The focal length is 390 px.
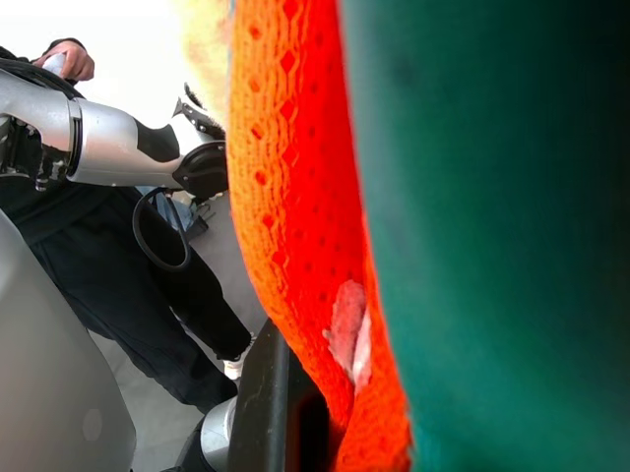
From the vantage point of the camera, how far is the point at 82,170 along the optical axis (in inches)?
12.50

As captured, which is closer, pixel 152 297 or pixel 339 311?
pixel 339 311

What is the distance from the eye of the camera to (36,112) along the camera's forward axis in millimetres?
291

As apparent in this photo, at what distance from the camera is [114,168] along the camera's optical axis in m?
0.328

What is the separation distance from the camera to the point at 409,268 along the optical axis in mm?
62

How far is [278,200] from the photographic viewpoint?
65 mm

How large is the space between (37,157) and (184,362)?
28.13 inches

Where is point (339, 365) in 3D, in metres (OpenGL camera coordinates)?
(0.005, -0.022, -0.067)

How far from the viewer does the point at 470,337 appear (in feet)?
0.198

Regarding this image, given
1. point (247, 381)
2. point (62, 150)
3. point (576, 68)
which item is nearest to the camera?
point (576, 68)

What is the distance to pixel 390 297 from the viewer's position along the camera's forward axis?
0.214ft

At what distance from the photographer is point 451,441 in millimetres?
66

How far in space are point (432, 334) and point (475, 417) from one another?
0.052 ft

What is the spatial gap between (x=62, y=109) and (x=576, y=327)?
35.8 centimetres

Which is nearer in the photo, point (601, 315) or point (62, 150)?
point (601, 315)

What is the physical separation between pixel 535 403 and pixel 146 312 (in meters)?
0.915

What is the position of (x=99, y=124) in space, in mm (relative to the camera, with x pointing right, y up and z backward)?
(-173, 92, -316)

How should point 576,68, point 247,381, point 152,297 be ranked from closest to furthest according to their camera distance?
point 576,68, point 247,381, point 152,297

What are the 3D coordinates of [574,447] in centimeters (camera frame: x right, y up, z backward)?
(4.2, -3.3, -6.0)

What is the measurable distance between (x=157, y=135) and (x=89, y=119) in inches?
2.13

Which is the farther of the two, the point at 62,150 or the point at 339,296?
the point at 62,150

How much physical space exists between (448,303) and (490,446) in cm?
2.7

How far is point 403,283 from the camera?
63 millimetres
